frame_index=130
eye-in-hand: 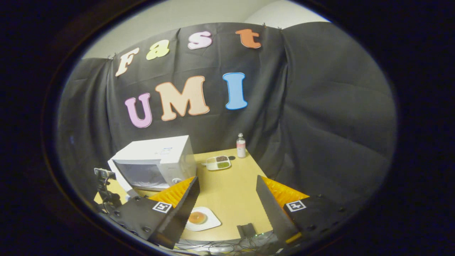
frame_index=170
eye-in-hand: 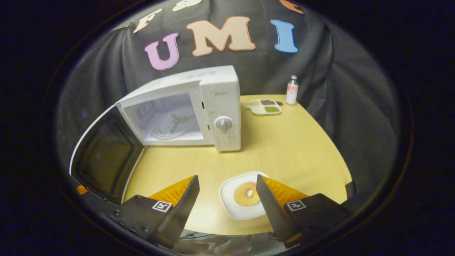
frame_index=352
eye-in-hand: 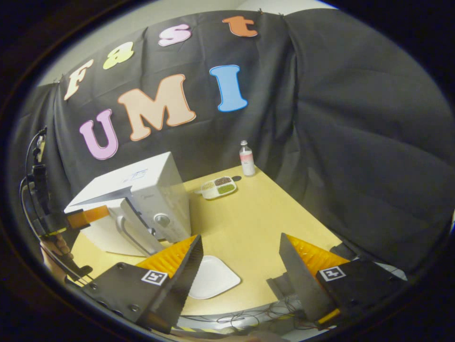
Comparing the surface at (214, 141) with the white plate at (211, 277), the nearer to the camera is the white plate at (211, 277).
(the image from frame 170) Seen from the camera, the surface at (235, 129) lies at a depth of 29.6 centimetres.
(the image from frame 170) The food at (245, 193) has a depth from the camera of 23.1 centimetres.
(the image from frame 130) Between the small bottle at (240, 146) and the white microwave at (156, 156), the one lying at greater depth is the small bottle.
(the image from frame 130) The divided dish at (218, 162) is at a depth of 72.8 centimetres.
